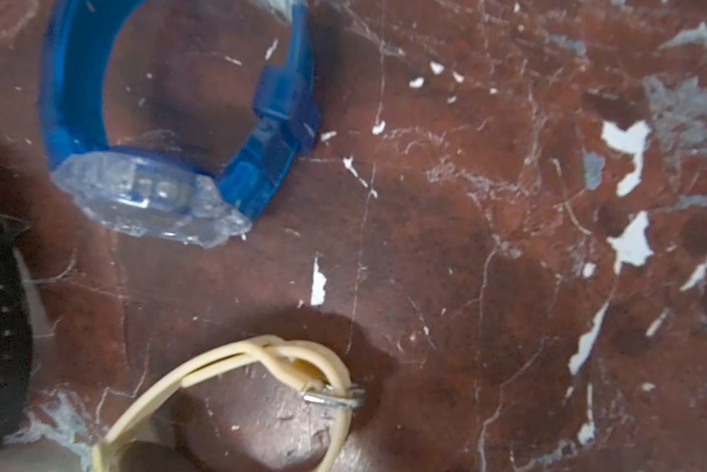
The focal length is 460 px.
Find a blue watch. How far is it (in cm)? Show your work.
Position in the image: (142, 191)
Edges: (41, 94), (312, 64)
Size in the image = sqrt((312 - 41)**2 + (94 - 64)**2) = 273 px
Physical size ~ 6.5 cm
Depth = focal length * physical size / size in the image = 460 * 6.5 / 273 = 11.0 cm
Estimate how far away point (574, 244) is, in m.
0.118
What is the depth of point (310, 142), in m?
0.123
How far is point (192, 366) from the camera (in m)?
0.123
